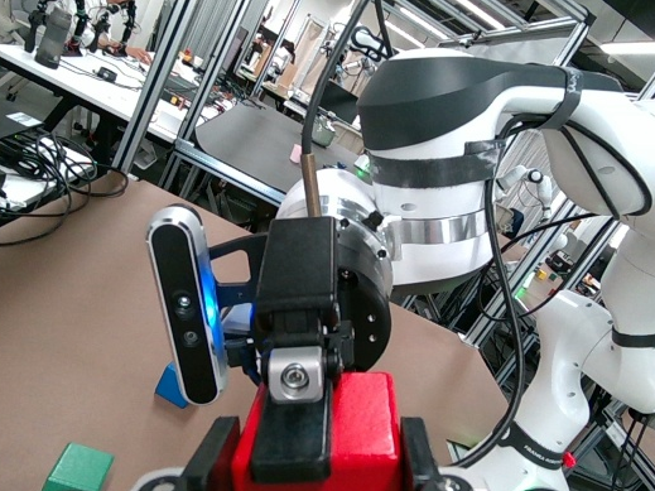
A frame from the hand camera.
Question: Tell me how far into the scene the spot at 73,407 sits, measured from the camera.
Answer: about 635 mm

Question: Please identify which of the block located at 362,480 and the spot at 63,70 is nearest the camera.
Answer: the block located at 362,480

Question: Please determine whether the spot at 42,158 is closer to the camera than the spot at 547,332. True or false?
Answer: false

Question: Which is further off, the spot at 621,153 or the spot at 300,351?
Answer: the spot at 621,153

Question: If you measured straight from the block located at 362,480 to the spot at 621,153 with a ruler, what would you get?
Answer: about 402 mm

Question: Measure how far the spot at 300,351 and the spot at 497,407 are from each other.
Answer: about 1268 mm

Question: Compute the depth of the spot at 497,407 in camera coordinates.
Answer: about 1262 mm

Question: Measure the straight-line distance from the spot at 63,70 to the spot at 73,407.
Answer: about 1840 mm

